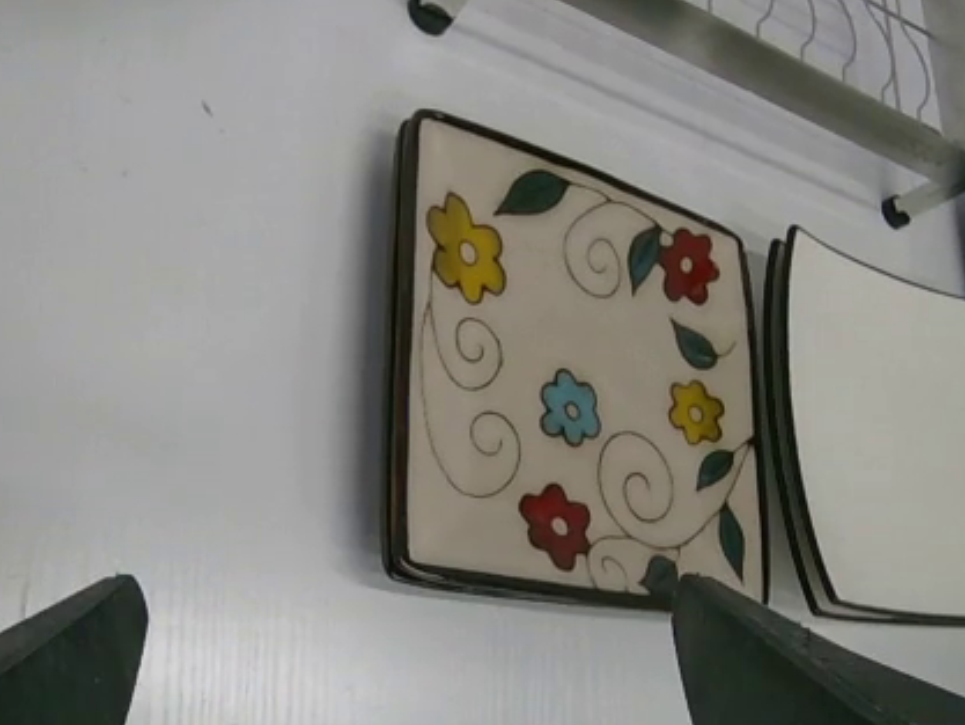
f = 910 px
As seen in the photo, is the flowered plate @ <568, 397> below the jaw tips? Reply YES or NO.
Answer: NO.
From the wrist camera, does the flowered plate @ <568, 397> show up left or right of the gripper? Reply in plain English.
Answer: To grasp the flowered plate @ <568, 397>, the jaws have to slide right.
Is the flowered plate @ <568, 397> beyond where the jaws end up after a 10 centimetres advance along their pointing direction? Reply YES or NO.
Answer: YES
